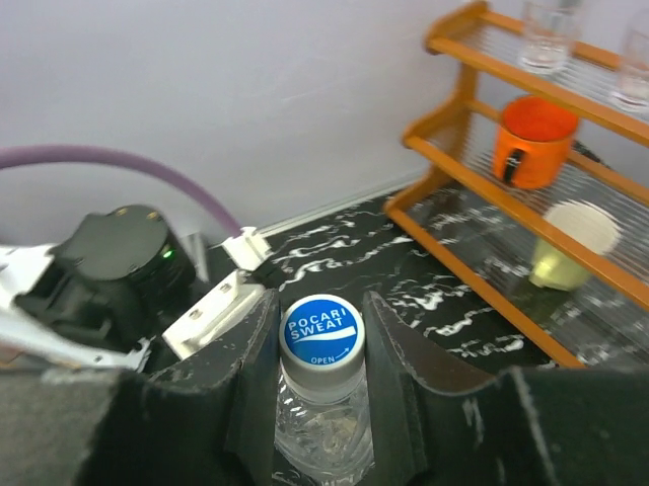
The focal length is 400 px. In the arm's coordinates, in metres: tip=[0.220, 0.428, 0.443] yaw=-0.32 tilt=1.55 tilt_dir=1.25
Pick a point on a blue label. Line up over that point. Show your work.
Blue label: at (320, 331)
Spot straight below the gripper: (381, 481)
Offset right in the image ≈ 0.003 m
Offset up in the image ≈ -0.024 m, after correcting for the viewing angle (in raw pixels, the point is above the landing spot)
Image right, in the arm's axes = (cos(yaw), sin(yaw)) = (cos(-0.32), sin(-0.32)) = (0.949, -0.315)
Image up, in the arm's axes = (-sin(yaw), cos(yaw)) = (0.315, 0.949)
Move = offset right * image right + offset up * image up = 0.003 * (0.949, -0.315) + (-0.024) * (0.315, 0.949) = (-0.005, -0.024) m
Goal = tip + move = (0.220, 0.428) + (-0.005, -0.024) = (0.215, 0.404) m
Length of the move = sqrt((-0.005)^2 + (-0.024)^2) = 0.025 m
Lined up before the move (within 0.02 m)? 0.025 >= 0.02, so no
